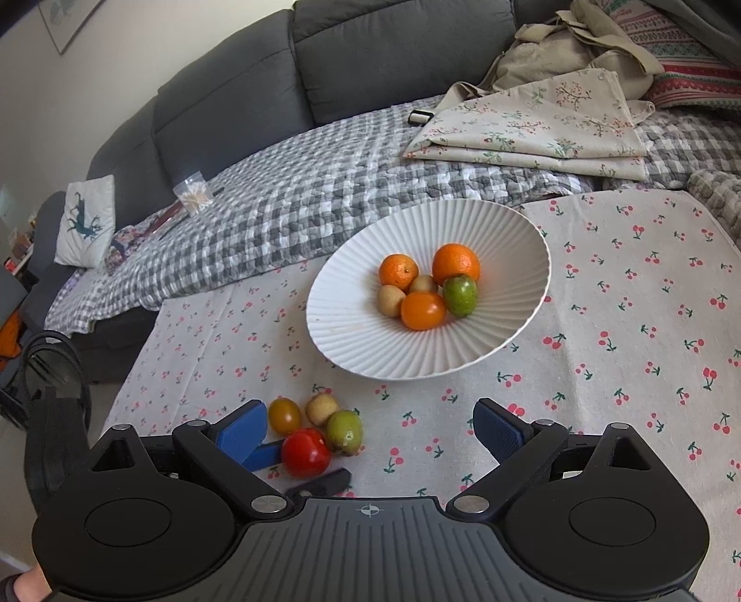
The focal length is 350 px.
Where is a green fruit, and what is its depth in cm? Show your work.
Position in the image: (459, 289)
Edges: (459, 275), (459, 317)
Size in the image = 317 - 275 = 42 px
Physical size ≈ 3.3 cm
Distance = focal length · physical size / size in the image = 350 · 3.3 / 42 = 27.5 cm
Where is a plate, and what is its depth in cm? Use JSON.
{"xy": [369, 343], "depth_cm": 28.1}
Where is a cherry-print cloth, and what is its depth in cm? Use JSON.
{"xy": [634, 335], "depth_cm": 20.7}
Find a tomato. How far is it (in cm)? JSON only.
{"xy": [304, 452], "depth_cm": 23.3}
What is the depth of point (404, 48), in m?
0.617
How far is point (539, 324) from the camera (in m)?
0.254
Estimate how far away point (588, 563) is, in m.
0.036
